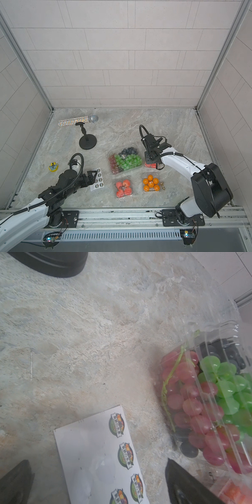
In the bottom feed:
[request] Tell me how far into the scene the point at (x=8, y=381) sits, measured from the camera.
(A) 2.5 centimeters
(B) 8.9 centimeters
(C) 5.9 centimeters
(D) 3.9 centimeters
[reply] (B)
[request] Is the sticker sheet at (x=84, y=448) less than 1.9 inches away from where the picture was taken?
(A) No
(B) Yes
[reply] (A)
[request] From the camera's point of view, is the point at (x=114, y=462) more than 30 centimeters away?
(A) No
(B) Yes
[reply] (A)
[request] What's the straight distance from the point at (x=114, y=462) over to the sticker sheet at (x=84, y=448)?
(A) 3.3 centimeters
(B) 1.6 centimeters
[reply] (A)
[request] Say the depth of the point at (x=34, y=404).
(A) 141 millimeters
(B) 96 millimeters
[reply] (B)
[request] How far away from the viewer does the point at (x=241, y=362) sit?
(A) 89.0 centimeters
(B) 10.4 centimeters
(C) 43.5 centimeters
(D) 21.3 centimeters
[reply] (D)
